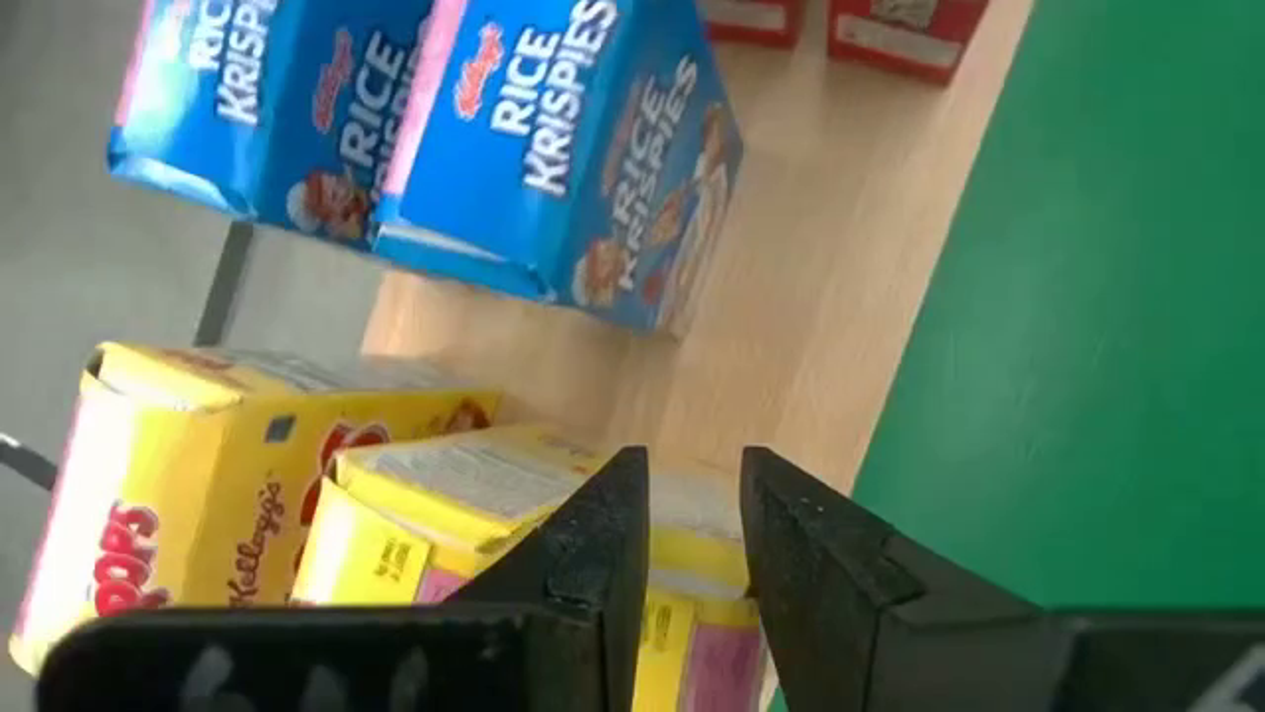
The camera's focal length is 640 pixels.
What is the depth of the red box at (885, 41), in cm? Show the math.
Actual size: about 4.3 cm
Edges: (829, 41), (969, 41)
Size in the image = 969 - 829 = 140 px
Distance from the camera = focal length * actual size / size in the image = 640 * 4.3 / 140 = 19.7 cm
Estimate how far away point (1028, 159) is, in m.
0.211
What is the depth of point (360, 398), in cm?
16.7
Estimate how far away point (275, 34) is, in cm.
12.6
